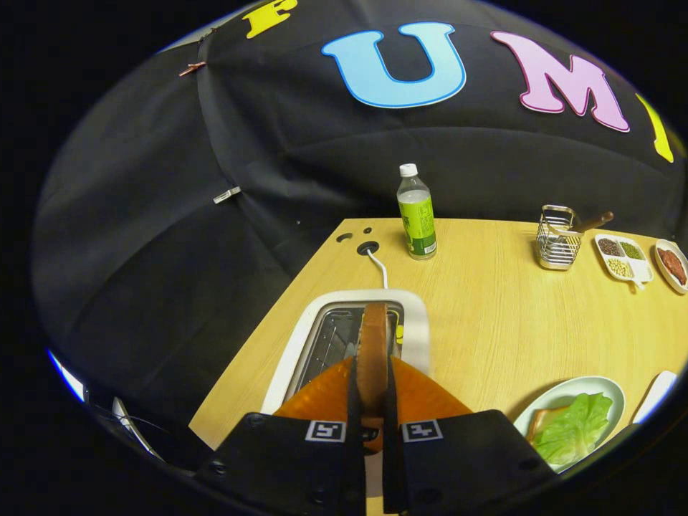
farther from camera (the counter seen at (499, 315) vs the toaster seen at (297, 343)):
the counter
the spot at (569, 255) observed depth:
11.1 in
camera depth of the spot at (525, 131):
12.8 in
the spot at (330, 138) depth beyond the spot at (532, 209):
4.4 in
nearer item, the spot at (202, 327) vs the spot at (507, 226):
the spot at (507, 226)
